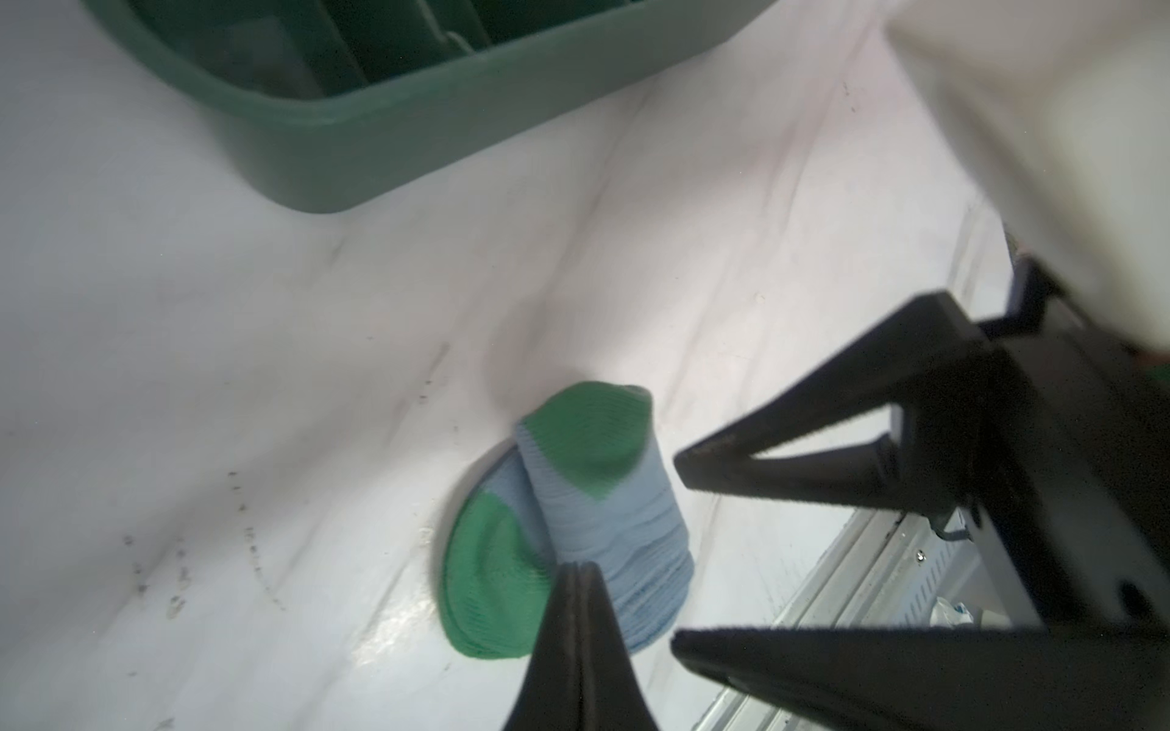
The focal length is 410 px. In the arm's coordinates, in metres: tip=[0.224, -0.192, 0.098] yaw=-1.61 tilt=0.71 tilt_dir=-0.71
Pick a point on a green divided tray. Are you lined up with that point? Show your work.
Green divided tray: at (473, 64)
Where the gripper would land if lowered vertically: (481, 505)
Gap right in the picture ~ -0.023 m
Gap up in the picture ~ 0.114 m
Picture right, in the arm's axes = (cos(yaw), sin(yaw)) = (cos(-1.61), sin(-1.61)) = (-0.039, -0.999)
Picture up, in the arm's axes = (-sin(yaw), cos(yaw)) = (0.999, -0.039)
Move = gap right * picture right + gap up * picture up = -0.023 * (-0.039, -0.999) + 0.114 * (0.999, -0.039) = (0.115, 0.019) m
Target = tip + move = (0.224, -0.192) + (0.115, 0.019) = (0.339, -0.173) m
Length of the move = sqrt(0.115**2 + 0.019**2) = 0.117 m
Lined up (within 0.02 m)? 0.117 >= 0.02, so no
